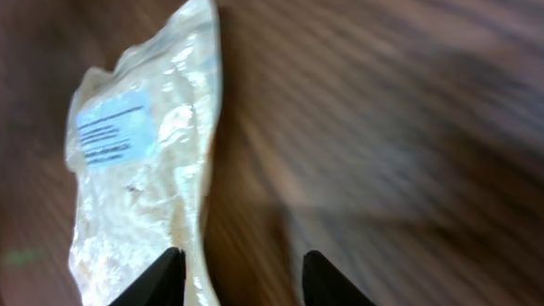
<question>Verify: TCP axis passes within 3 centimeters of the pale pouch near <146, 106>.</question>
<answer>Nope</answer>
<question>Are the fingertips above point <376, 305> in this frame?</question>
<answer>Yep</answer>
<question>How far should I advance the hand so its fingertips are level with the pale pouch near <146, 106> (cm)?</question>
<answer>6.9 centimeters</answer>
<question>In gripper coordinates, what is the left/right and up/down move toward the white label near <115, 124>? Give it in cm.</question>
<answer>Left: 7.0 centimeters, up: 2.2 centimeters</answer>
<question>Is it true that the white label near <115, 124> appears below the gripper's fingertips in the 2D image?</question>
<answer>Nope</answer>
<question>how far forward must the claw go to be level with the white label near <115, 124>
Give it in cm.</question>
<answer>7.3 centimeters</answer>
